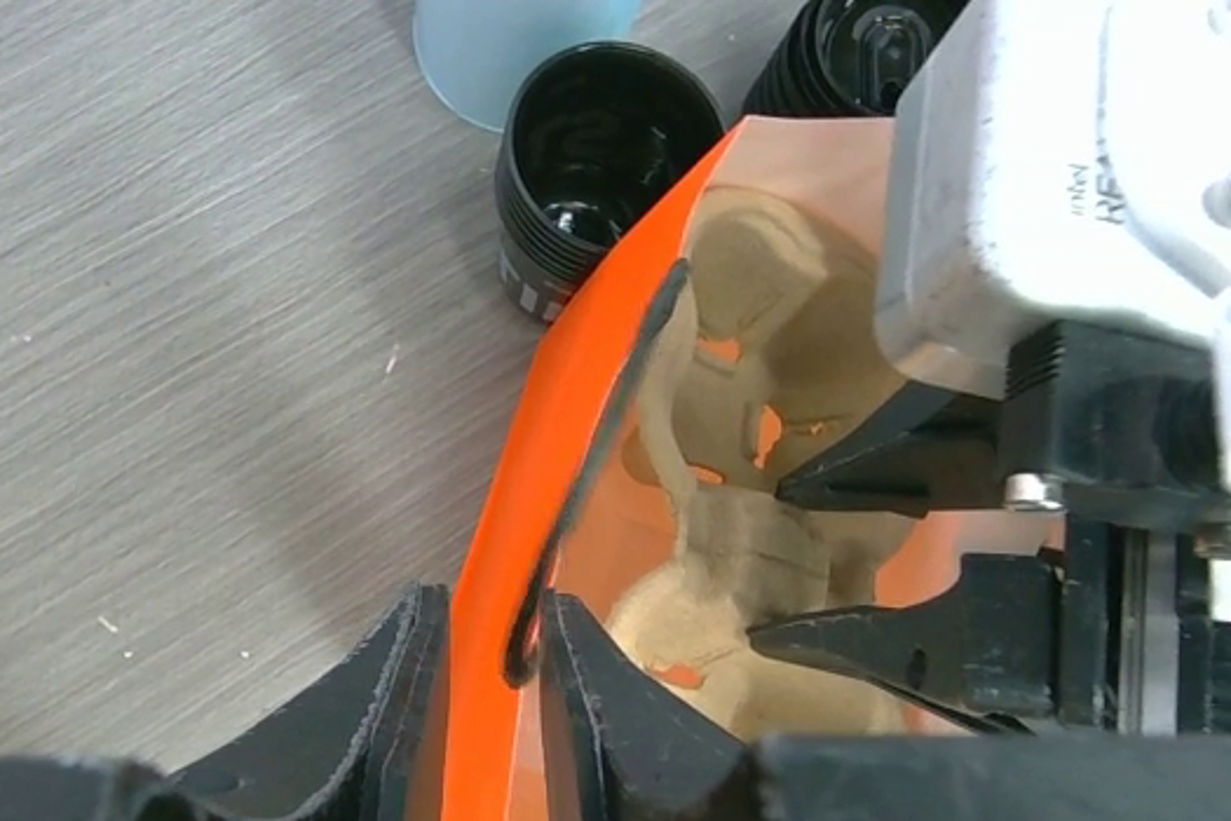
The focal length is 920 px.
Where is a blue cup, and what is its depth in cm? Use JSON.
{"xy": [500, 3], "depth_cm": 36.3}
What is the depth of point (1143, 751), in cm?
3.6
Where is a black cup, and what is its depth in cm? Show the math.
Position in the image: (610, 125)
Edges: (501, 240), (670, 58)
Apparent span = √((670 − 501)² + (240 − 58)²) = 248 px
Physical span ≈ 9.2 cm
Distance from the camera = focal length × physical span / apparent span = 920 × 9.2 / 248 = 34.1 cm
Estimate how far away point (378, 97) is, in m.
0.469
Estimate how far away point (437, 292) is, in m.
0.469
